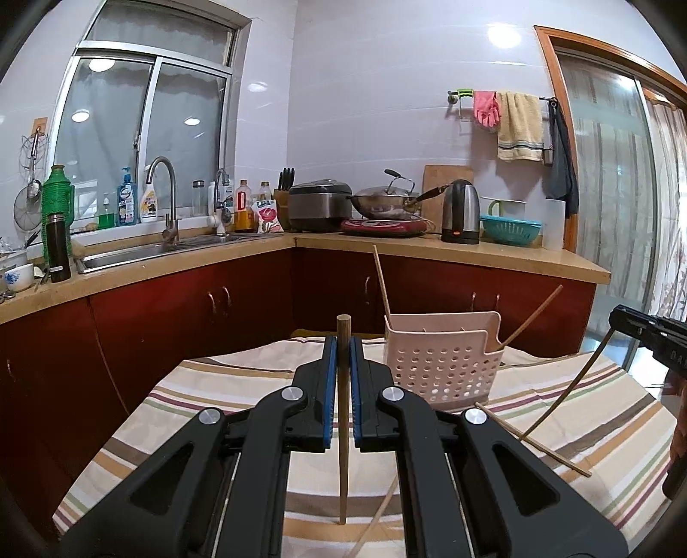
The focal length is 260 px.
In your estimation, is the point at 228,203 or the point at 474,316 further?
the point at 228,203

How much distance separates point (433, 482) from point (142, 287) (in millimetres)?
728

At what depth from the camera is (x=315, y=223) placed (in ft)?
3.793

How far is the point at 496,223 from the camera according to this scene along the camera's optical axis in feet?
2.988

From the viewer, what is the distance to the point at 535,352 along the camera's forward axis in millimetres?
658

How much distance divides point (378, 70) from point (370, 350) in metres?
1.569

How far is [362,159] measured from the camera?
1.435 metres

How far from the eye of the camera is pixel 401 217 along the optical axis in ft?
3.467

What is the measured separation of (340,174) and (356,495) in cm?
156.9

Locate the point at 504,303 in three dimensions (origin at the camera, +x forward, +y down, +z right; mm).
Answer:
(692, 79, 485)

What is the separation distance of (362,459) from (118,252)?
1044mm

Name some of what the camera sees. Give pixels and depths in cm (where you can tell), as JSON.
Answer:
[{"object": "striped tablecloth", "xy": [186, 390], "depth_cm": 38.4}, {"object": "wooden chopstick", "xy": [342, 450]}, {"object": "kettle", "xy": [460, 212], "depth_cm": 84.5}, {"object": "kitchen counter", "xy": [472, 253], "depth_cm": 71.2}, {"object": "sink", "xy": [141, 253]}, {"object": "pink perforated utensil holder", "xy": [446, 364], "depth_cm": 33.2}]

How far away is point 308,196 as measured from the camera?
3.701ft

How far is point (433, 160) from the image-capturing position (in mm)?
1231

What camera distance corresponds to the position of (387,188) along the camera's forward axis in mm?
992

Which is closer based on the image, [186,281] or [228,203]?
[186,281]

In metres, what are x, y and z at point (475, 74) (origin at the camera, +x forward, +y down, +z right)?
(0.967, -1.087, 0.706)

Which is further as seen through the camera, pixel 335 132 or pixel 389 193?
pixel 335 132
